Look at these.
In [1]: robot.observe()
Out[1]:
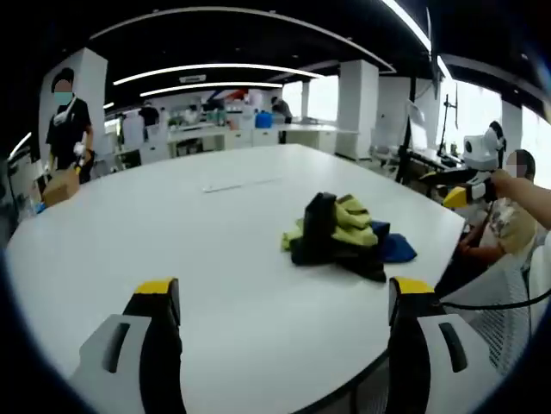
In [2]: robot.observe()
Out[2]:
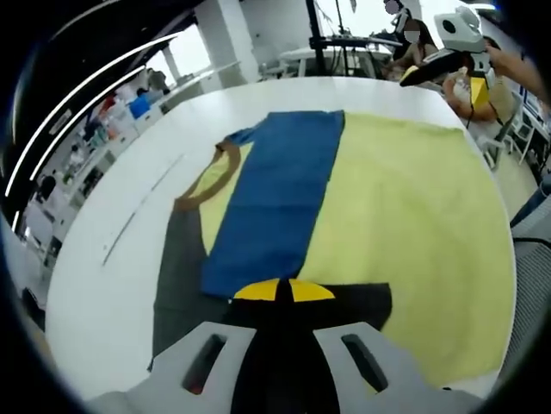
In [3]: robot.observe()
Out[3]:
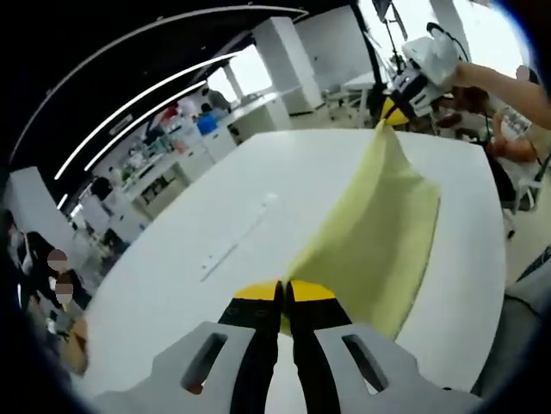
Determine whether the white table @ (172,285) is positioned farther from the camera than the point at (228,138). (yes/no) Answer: No.
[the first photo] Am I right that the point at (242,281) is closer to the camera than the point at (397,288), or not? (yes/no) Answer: No.
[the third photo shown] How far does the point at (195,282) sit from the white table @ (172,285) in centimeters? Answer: Around 9.4 cm.
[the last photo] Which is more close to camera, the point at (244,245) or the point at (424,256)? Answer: The point at (424,256).
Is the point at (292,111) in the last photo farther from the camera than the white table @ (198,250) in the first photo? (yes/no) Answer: Yes.
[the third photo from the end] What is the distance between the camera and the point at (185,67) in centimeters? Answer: Around 331.8 cm.
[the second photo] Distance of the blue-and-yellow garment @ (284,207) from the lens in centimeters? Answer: Around 17.9 cm.
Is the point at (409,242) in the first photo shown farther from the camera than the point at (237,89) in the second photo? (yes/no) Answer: No.
